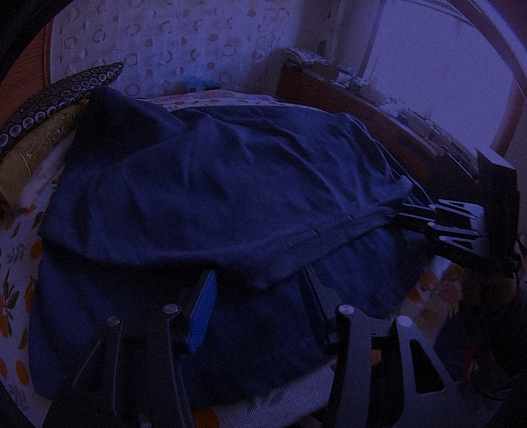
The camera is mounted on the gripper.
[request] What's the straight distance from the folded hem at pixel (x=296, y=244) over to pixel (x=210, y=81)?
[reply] 200.1 cm
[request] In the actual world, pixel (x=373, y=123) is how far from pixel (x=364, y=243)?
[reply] 142.7 cm
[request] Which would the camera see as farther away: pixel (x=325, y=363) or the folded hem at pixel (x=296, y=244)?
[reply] the folded hem at pixel (x=296, y=244)
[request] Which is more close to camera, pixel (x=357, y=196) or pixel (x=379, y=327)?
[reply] pixel (x=379, y=327)
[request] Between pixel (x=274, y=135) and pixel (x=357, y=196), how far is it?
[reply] 12.5 cm
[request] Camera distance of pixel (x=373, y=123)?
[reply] 115.9 cm
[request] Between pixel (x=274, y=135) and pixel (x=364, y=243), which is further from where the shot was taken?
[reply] pixel (x=274, y=135)
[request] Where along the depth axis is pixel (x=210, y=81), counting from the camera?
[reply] 154.7 cm
